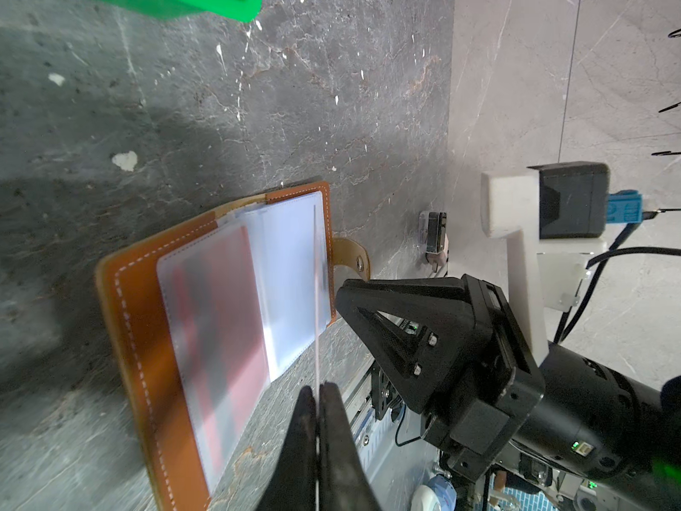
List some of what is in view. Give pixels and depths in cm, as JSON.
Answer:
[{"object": "counter", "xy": [44, 176], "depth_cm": 7.9}, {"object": "card holder", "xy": [133, 335], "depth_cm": 7.5}]

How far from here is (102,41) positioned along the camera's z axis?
0.086m

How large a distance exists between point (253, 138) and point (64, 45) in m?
0.078

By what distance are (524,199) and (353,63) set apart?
0.546 ft

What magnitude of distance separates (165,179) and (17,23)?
54 mm

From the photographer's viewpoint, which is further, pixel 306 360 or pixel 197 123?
pixel 306 360

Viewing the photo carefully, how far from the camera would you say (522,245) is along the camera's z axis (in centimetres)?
14.5

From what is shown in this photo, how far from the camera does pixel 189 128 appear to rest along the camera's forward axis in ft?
0.379

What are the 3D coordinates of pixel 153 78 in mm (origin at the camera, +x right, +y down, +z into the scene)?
(-72, -63, 101)

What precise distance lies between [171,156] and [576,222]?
0.178 meters

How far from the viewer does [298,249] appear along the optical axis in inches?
6.98

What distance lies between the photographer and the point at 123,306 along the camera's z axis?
71mm

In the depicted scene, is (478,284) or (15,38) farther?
(478,284)

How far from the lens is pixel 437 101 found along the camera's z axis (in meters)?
0.460

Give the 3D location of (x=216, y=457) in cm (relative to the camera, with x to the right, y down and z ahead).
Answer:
(-5.1, 7.7, 11.7)

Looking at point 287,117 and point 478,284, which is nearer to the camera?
point 287,117

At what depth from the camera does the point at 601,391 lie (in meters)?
0.159

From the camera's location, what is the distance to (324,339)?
0.234 m
